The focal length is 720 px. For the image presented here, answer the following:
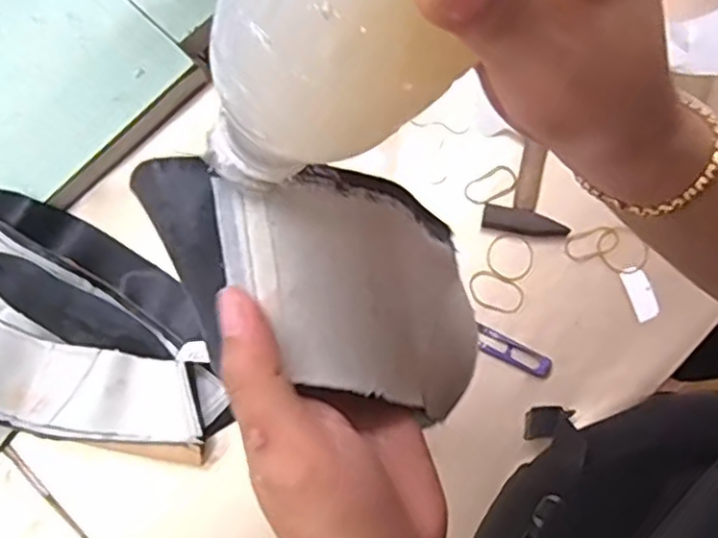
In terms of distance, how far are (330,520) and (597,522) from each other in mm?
246

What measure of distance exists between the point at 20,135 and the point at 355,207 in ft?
1.84

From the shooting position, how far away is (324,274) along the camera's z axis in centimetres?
24.6

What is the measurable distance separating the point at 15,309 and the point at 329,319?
19.74 inches

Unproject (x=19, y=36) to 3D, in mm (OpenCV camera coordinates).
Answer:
(-347, -238, 733)

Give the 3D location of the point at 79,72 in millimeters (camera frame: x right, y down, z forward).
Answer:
(-281, -198, 722)

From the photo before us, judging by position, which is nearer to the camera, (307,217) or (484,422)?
(307,217)

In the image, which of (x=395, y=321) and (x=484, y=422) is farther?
(x=484, y=422)

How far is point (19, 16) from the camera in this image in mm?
739

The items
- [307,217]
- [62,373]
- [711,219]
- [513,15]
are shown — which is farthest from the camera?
[62,373]

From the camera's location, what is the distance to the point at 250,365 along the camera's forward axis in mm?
214

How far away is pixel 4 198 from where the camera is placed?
67.5 cm

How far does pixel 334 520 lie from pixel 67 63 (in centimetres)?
64.9

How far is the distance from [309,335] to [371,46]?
4.07 inches

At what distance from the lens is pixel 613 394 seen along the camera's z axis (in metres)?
0.64

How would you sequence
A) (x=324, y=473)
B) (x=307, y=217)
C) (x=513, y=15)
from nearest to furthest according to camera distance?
(x=513, y=15) → (x=324, y=473) → (x=307, y=217)

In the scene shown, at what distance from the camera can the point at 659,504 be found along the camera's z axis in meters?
0.39

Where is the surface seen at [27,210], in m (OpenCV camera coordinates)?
(-0.312, -0.055, 0.675)

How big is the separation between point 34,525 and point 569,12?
0.64m

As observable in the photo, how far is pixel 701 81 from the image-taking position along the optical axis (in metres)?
0.69

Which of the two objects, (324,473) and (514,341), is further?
(514,341)

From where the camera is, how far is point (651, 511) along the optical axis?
387mm

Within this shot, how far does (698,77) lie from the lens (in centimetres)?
68.6
